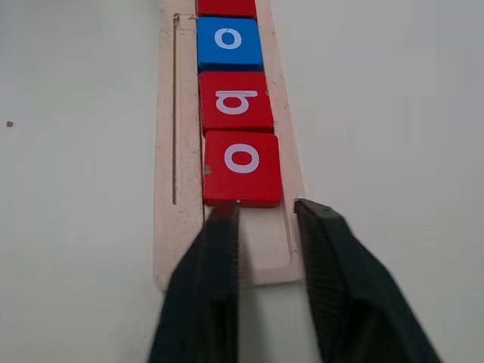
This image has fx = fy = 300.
Input: Does the red block @ (x=243, y=170) stretch wider than 20 mm? Return a boolean.
Output: true
Input: the blue block @ (x=229, y=41) how wide
Output: 32 mm
Input: Estimate how far from the lens the blue block @ (x=229, y=41) is.
Output: 151 mm
